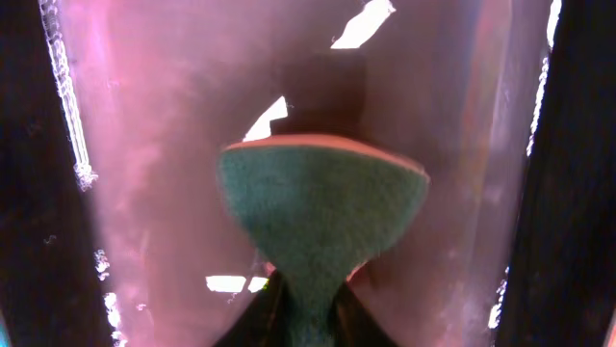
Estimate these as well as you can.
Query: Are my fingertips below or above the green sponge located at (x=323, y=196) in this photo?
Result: below
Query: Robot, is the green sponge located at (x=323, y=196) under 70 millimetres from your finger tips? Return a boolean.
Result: true
